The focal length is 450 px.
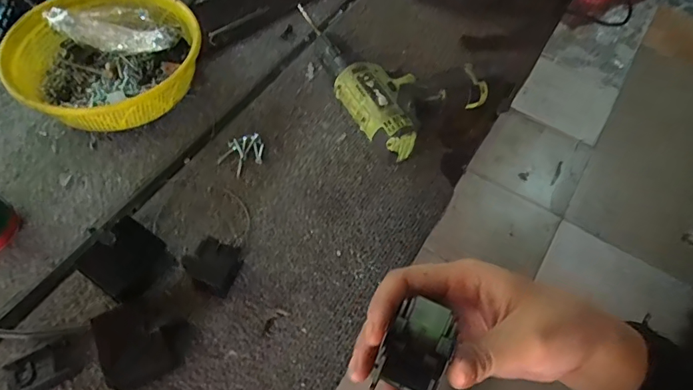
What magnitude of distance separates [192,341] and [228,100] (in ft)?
0.899

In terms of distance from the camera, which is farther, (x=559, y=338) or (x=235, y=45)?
(x=235, y=45)

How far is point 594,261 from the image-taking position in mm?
1577

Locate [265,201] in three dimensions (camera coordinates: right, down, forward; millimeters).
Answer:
(-83, 7, 467)

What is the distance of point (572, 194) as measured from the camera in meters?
1.694

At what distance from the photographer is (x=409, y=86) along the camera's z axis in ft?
1.672

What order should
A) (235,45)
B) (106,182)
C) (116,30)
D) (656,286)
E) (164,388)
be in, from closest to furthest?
(164,388)
(106,182)
(116,30)
(235,45)
(656,286)

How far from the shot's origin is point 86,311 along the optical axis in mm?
400

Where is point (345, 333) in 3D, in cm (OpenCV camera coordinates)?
(0.0, 12.4, 40.7)

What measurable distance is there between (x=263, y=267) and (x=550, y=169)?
5.093 feet

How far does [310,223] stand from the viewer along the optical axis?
18.17 inches

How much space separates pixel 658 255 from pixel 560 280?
32.2 cm

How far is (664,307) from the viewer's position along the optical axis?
4.827ft

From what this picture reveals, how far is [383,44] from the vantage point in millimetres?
608

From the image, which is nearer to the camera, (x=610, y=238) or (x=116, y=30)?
(x=116, y=30)

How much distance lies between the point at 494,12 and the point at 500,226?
1.134 metres

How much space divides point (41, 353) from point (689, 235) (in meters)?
1.839

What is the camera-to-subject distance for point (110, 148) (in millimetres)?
485

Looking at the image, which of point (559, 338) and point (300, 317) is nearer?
point (559, 338)

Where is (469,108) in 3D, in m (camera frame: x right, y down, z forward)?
(0.147, -0.103, 0.537)

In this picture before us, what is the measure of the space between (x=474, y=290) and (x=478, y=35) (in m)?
0.469

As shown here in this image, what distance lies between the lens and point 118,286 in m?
0.390

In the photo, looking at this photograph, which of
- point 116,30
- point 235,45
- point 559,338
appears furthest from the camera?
point 235,45
